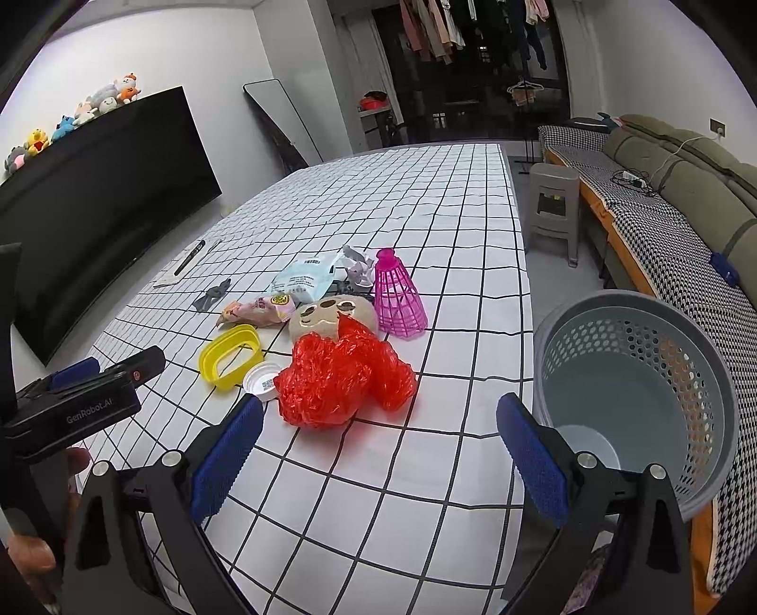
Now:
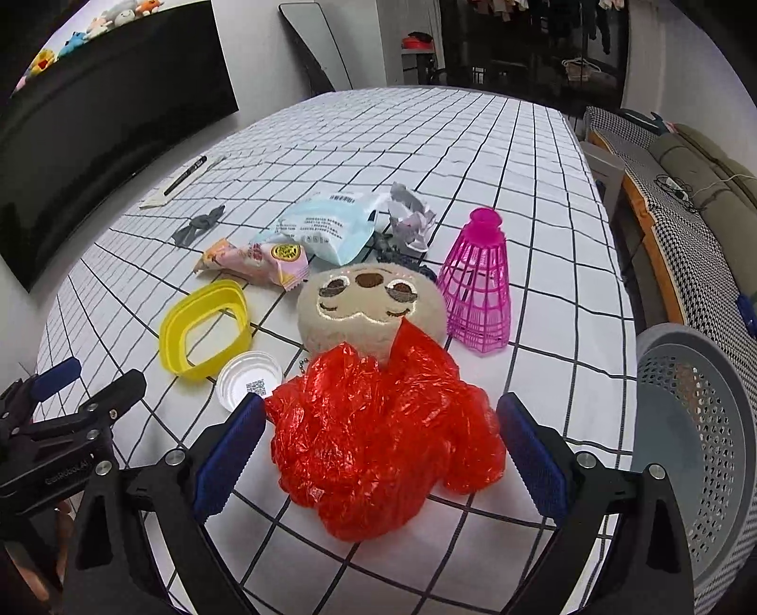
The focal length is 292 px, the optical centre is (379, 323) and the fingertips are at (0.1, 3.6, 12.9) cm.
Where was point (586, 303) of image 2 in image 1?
[489, 293]
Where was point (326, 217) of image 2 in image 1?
[302, 275]
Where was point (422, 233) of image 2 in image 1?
[365, 275]
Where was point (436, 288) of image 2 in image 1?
[369, 303]
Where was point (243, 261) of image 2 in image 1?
[253, 311]
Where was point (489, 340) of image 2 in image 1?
[409, 328]
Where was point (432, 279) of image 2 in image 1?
[373, 301]
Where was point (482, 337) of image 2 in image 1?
[403, 326]
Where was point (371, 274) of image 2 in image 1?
[329, 300]
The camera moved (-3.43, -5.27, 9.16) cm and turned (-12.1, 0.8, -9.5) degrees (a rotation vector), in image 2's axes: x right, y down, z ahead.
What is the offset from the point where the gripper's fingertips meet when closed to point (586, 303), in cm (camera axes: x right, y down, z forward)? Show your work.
In image 1: (489, 293)
Lens distortion: too large to triangulate
Estimated depth ≈ 16.7 cm
Right of the camera ≈ 14.5 cm
Down from the camera ≈ -1.4 cm
Offset = (right, down, depth) − fingertips = (14.5, -1.4, 16.7) − (0.1, 3.6, 12.9) = (14.4, -5.0, 3.8) cm
Between the fingers? no
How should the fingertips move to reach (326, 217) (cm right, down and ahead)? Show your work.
In image 1: (302, 275)
Lens distortion: too large to triangulate
Estimated depth ≈ 18.9 cm
Right of the camera ≈ -3.7 cm
Down from the camera ≈ -7.2 cm
Offset = (right, down, depth) − fingertips = (-3.7, -7.2, 18.9) − (0.1, 3.6, 12.9) = (-3.8, -10.8, 6.0) cm
Between the fingers? no
